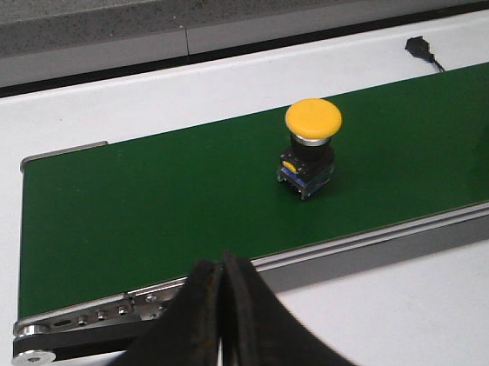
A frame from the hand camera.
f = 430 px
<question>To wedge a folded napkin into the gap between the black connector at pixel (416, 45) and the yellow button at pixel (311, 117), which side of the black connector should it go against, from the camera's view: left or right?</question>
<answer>left</answer>
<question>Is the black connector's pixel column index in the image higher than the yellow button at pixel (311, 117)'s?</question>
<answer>yes</answer>
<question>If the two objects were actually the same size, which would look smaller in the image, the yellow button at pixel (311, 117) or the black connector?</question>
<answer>the black connector</answer>
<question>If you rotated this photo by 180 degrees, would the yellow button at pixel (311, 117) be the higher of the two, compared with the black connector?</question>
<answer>yes</answer>
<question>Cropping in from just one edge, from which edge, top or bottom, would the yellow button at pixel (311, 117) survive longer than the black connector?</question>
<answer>top</answer>
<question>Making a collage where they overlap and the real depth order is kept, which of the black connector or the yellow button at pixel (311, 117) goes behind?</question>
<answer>the black connector</answer>
